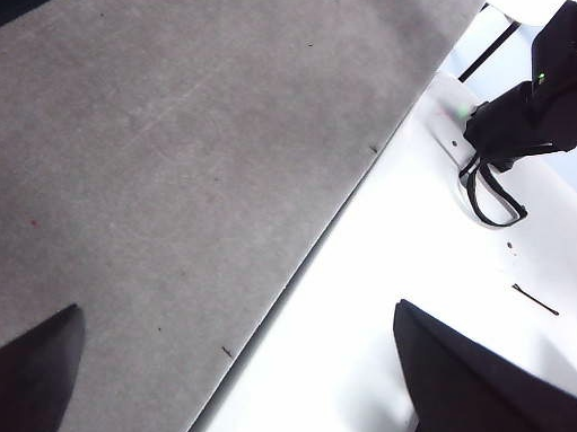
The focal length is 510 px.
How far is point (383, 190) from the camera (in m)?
0.429
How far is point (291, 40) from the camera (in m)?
0.444
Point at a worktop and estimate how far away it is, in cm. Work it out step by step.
Pixel: (166, 148)
Edge pixels: (4, 26), (314, 240)
Apparent size = √((314 − 4)² + (240 − 26)²) = 377 px
True size ≈ 25.7 cm
Depth = focal length × true size / apparent size = 510 × 25.7 / 377 = 34.8 cm
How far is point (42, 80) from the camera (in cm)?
33.2
